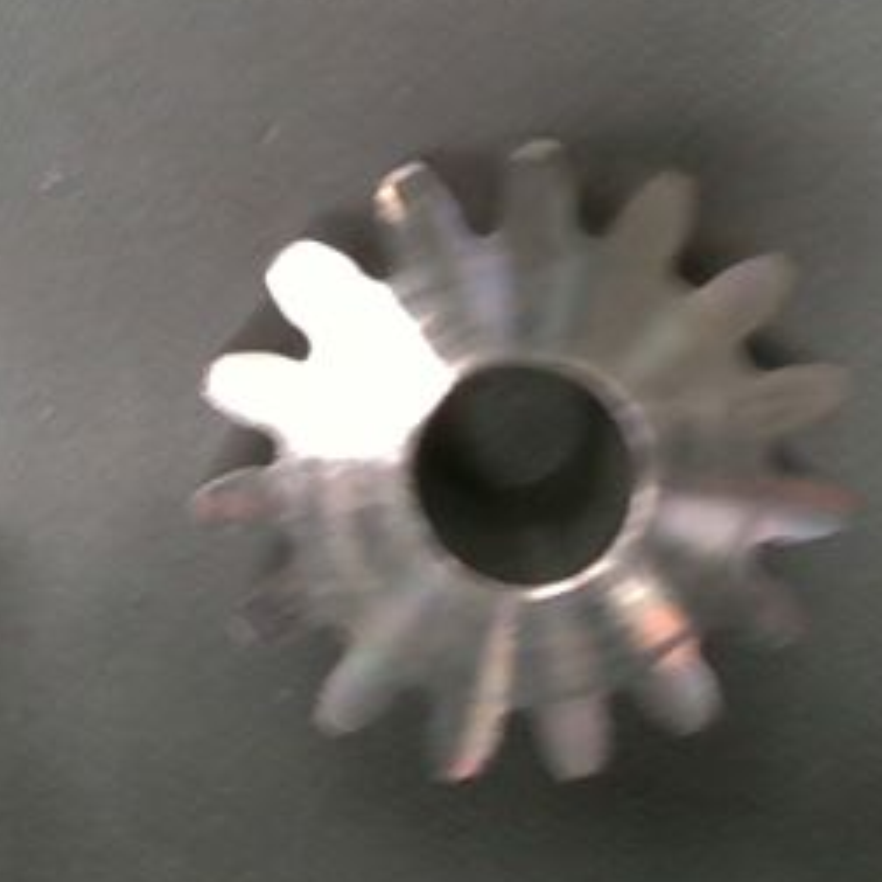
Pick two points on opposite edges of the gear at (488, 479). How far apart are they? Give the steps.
Real size ≈ 4.3 cm
Edges: (255, 600), (743, 348)
Apparent size = √((743 − 255)² + (600 − 348)²) = 549 px
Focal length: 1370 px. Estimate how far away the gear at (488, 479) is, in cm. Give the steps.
Distance = focal length × real size / apparent size = 1370 × 4.3 / 549 = 10.7 cm
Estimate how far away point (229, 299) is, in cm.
10.9
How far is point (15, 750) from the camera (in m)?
0.114
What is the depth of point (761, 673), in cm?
11.7
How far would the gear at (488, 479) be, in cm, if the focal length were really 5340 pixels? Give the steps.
Distance = focal length × real size / apparent size = 5340 × 4.3 / 549 = 41.8 cm
